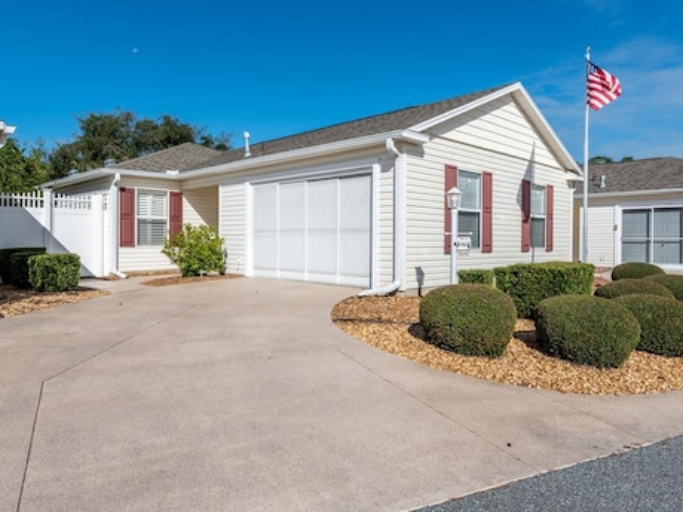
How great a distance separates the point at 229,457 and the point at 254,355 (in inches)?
89.3

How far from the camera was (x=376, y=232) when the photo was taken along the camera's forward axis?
9.13m

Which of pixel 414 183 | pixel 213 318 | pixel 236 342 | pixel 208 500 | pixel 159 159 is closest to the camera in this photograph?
pixel 208 500

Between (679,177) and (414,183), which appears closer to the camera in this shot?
(414,183)

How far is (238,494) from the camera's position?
256cm

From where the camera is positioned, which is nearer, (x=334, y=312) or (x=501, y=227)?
(x=334, y=312)

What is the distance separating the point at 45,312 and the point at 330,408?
18.6 feet

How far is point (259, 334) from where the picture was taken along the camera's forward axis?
607 cm

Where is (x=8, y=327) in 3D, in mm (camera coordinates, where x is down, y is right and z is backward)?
(943, -4421, -6252)

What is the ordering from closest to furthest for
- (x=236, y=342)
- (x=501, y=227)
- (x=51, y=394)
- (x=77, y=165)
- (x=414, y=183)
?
(x=51, y=394) → (x=236, y=342) → (x=414, y=183) → (x=501, y=227) → (x=77, y=165)

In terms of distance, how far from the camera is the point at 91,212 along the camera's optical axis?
12.5 metres

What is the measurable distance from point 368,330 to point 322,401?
2.45 metres

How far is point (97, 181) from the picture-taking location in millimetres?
13185

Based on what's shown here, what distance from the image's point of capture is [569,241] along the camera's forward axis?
14.0 metres

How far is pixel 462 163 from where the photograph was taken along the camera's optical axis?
33.3 ft

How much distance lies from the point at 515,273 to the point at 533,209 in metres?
5.67

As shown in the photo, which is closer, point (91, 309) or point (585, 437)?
point (585, 437)

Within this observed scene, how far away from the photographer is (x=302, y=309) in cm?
761

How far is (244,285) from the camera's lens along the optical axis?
1019cm

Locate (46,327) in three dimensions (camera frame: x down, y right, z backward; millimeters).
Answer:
(945, -3917, -6282)

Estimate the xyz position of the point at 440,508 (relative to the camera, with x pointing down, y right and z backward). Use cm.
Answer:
(128, 50, -250)

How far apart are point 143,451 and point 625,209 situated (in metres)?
18.5

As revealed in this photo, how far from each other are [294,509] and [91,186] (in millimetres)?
13453
